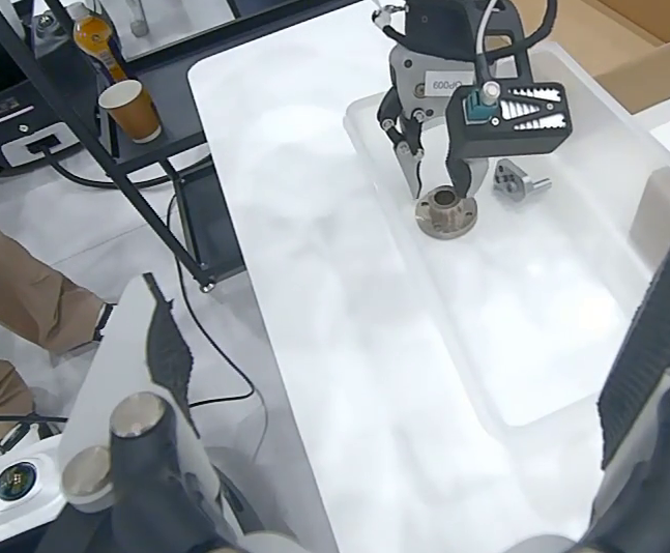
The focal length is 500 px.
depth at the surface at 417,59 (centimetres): 33.5
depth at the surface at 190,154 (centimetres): 152.1
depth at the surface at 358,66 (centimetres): 59.2
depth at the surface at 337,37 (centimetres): 64.5
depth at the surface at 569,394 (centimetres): 32.7
